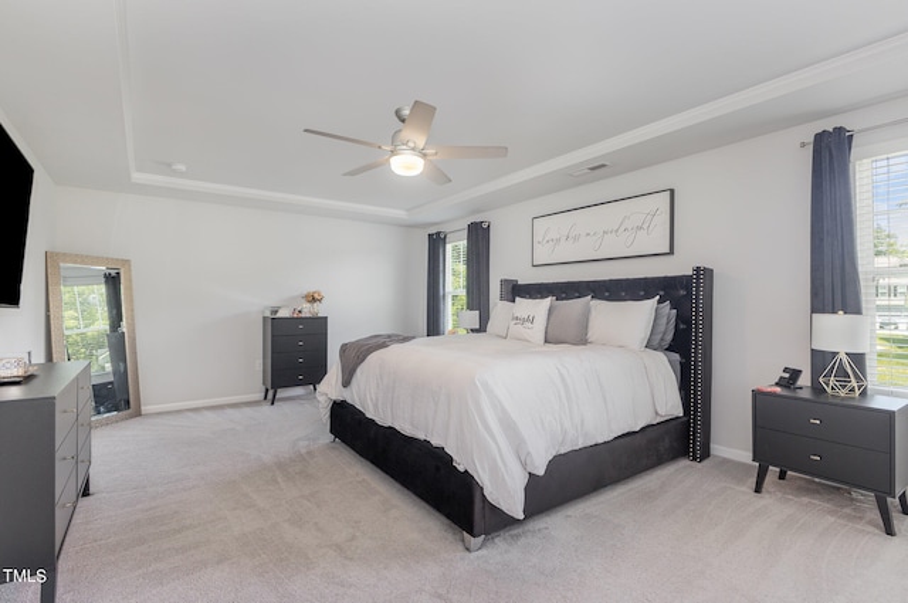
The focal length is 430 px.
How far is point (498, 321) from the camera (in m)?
4.355
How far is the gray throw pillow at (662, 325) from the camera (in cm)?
344.7
